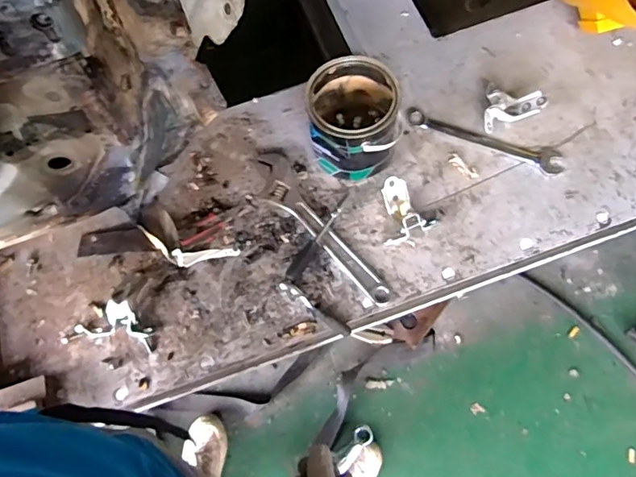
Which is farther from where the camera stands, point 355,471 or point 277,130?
point 355,471

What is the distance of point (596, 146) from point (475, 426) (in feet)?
2.47

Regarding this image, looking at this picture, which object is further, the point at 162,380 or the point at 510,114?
the point at 510,114

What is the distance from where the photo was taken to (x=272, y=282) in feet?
2.88

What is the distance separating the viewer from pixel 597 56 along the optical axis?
101.1 cm

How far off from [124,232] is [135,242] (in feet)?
0.09

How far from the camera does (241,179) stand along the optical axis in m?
0.96

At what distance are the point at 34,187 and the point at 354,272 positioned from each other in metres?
0.53

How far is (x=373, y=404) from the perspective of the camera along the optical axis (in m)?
1.31

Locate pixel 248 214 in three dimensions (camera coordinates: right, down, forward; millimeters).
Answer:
(-130, -45, 930)

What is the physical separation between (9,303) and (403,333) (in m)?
0.93

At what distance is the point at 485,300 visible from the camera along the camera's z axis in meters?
1.40

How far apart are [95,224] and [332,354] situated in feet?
2.32

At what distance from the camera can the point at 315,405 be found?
1.32m

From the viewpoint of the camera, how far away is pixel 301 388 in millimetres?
1332

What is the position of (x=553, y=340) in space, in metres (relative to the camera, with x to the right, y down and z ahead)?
(0.640, 0.277, 1.351)

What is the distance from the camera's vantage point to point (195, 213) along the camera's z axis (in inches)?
36.85

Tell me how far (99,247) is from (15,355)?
234 millimetres

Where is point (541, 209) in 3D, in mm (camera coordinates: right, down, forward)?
(405, -52, 900)

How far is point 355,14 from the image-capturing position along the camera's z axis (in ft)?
3.65

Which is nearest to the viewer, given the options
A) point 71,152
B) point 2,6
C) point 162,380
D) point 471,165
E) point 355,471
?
point 2,6

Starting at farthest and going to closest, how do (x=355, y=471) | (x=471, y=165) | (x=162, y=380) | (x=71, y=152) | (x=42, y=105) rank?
(x=355, y=471)
(x=471, y=165)
(x=162, y=380)
(x=71, y=152)
(x=42, y=105)

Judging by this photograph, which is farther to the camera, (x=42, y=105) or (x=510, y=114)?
(x=510, y=114)
